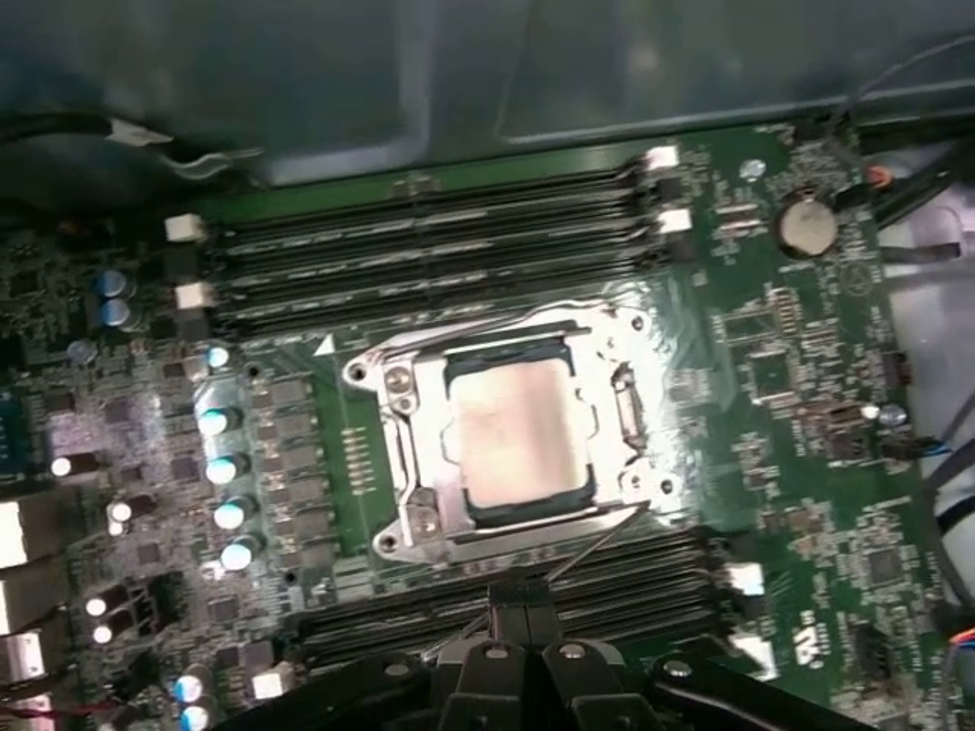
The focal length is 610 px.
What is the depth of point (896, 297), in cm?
23.3
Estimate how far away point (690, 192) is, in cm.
20.9
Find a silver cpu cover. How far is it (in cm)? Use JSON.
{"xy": [512, 414], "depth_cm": 19.1}
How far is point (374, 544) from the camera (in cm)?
19.3
